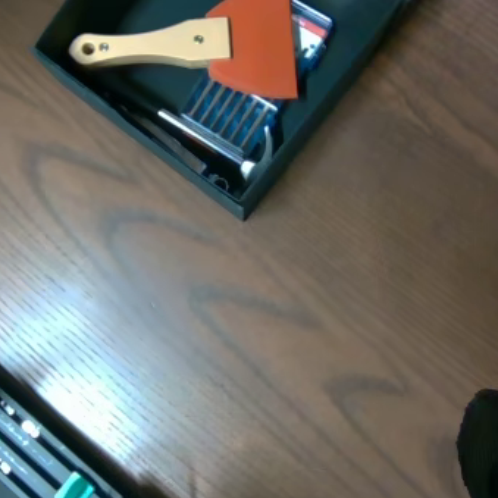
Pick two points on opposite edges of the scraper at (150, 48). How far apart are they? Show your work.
Real size ≈ 17.7 cm
Edges: (71, 48), (294, 48)
Size in the image = 294 - 71 = 223 px
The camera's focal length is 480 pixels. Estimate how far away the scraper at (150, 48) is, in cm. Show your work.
Depth = focal length · real size / size in the image = 480 · 17.7 / 223 = 38.1 cm
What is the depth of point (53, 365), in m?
0.418
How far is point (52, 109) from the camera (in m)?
0.428
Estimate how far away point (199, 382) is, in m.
0.402
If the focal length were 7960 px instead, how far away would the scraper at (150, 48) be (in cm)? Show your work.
Depth = focal length · real size / size in the image = 7960 · 17.7 / 223 = 631.8 cm
